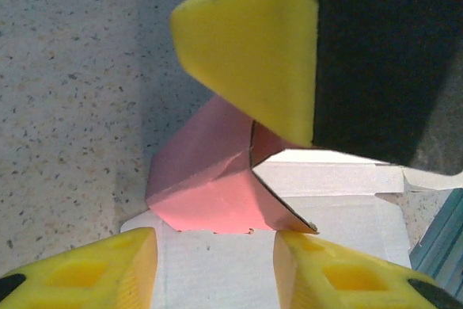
**Homework: in the wrist camera image, how far above or below the gripper axis is the box at (x=203, y=181)?**
Up by 1.0 cm

**tcp to the box at (x=203, y=181) along the approach axis, how far**
1.9 cm

**Lateral shift needed to align the end effector with the box at (x=203, y=181)?**
Left by 0.4 cm

